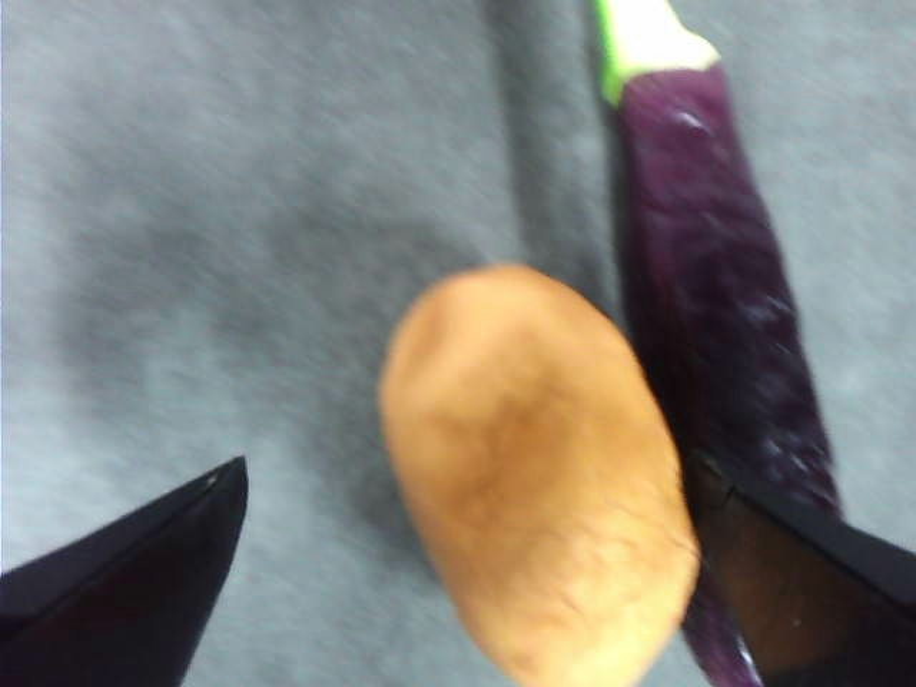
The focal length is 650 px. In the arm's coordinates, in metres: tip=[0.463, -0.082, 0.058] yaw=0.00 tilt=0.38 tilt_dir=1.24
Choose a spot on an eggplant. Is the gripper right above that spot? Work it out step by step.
Eggplant: pixel (724, 286)
Spot straight below the gripper: (468, 475)
Offset right in the image: about 0.060 m
Offset up in the image: about 0.040 m
Image right, in the arm's axes = (cos(yaw), sin(yaw)) = (cos(0.00), sin(0.00)) = (1.000, 0.000)
Image up, in the arm's axes = (-sin(yaw), cos(yaw)) = (0.000, 1.000)
Move = offset right * image right + offset up * image up = 0.060 * (1.000, 0.000) + 0.040 * (0.000, 1.000) = (0.060, 0.040) m
New position = tip + move = (0.463, -0.082) + (0.060, 0.040) = (0.523, -0.042) m
Distance to move = sqrt(0.060^2 + 0.040^2) = 0.072 m
Lined up (within 0.02 m)? 0.072 >= 0.02, so no
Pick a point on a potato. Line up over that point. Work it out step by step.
Potato: pixel (537, 471)
Spot straight below the gripper: (468, 475)
Offset right in the image: about 0.013 m
Offset up in the image: about 0.002 m
Image right, in the arm's axes = (cos(yaw), sin(yaw)) = (cos(0.00), sin(0.00)) = (1.000, 0.000)
Image up, in the arm's axes = (-sin(yaw), cos(yaw)) = (0.000, 1.000)
Move = offset right * image right + offset up * image up = 0.013 * (1.000, 0.000) + 0.002 * (0.000, 1.000) = (0.013, 0.002) m
New position = tip + move = (0.463, -0.082) + (0.013, 0.002) = (0.476, -0.080) m
Distance to move = sqrt(0.013^2 + 0.002^2) = 0.013 m
Lined up to begin with (within 0.02 m)? 0.013 < 0.02, so yes
